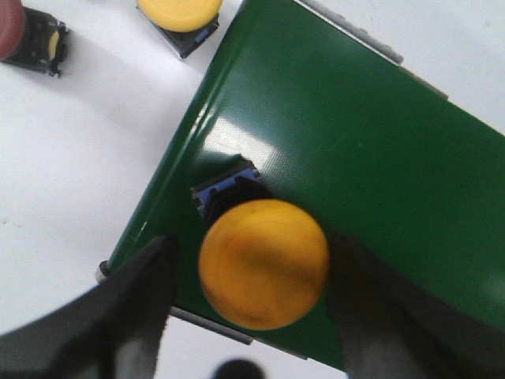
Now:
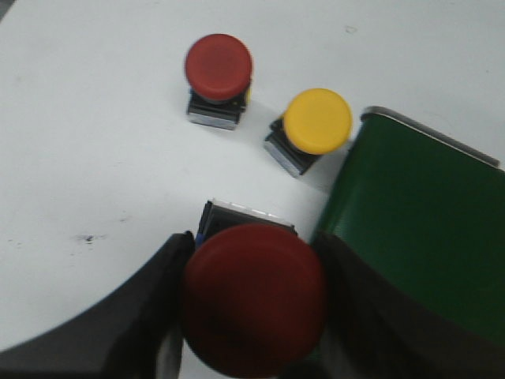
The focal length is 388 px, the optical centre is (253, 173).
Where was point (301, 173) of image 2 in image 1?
[182, 56]
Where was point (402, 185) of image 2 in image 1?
[283, 79]
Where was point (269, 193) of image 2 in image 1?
[149, 78]
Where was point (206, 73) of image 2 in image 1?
out of view
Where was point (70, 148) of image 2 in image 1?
out of view
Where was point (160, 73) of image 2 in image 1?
out of view
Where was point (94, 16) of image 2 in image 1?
out of view
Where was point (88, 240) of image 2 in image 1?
out of view
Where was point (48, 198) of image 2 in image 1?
out of view
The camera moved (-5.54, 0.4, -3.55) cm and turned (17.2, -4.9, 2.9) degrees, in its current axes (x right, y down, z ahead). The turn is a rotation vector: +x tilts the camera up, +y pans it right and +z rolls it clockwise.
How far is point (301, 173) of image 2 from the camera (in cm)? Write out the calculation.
Match in image 1: (182, 56)
Lens distortion: small
Corrected for the turn = (182, 56) rotated by (-17.2, 4.9, -2.9) degrees = (216, 179)
Disparity in x = 216 − 301 = -85 px
Pixels from centre = 216 − 253 = -37 px
Depth = (focal length × move right − pixels from centre × move ahead) ÷ disparity = (388 × (-5.54) − (-37) × (-3.55)) ÷ (-85) = (-2149.52 − 131.35) ÷ (-85) = -2280.87 ÷ (-85) = 26.8 cm
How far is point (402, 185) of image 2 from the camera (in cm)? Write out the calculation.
Match in image 1: (283, 79)
Lens distortion: small
Corrected for the turn = (283, 79) rotated by (-17.2, 4.9, -2.9) degrees = (314, 195)
Disparity in x = 314 − 402 = -88 px
Pixels from centre = 314 − 253 = 61 px
Depth = (focal length × move right − pixels from centre × move ahead) ÷ disparity = (388 × (-5.54) − 61 × (-3.55)) ÷ (-88) = (-2149.52 − (-216.55)) ÷ (-88) = -1932.97 ÷ (-88) = 22.0 cm
